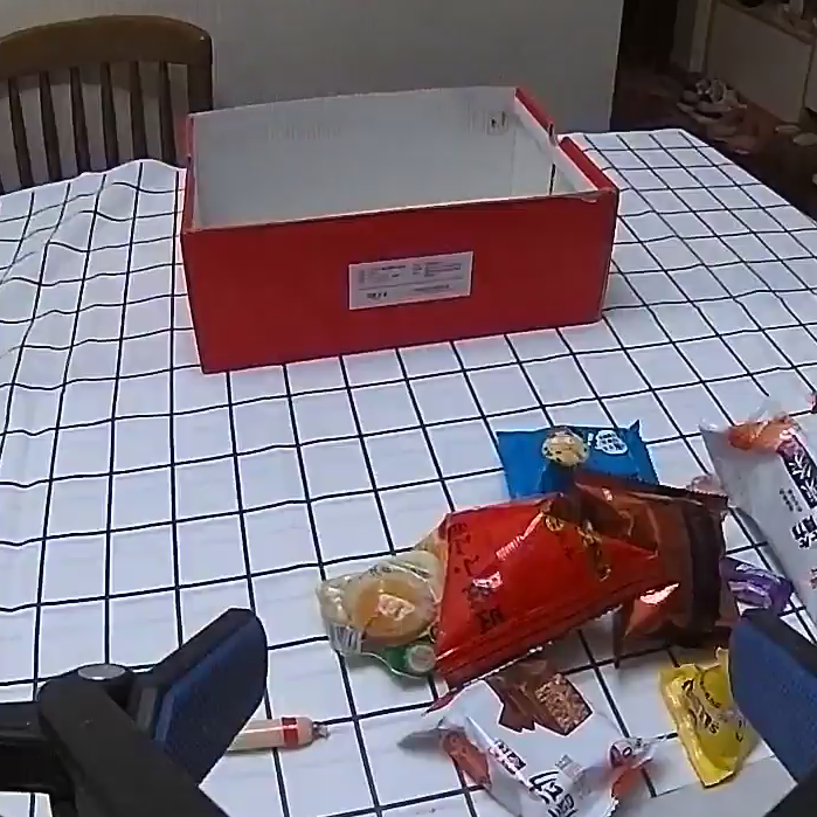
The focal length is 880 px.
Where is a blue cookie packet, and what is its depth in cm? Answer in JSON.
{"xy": [538, 459], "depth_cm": 45.0}
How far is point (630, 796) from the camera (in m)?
0.339
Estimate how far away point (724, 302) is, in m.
0.640
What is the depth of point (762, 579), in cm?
42.3
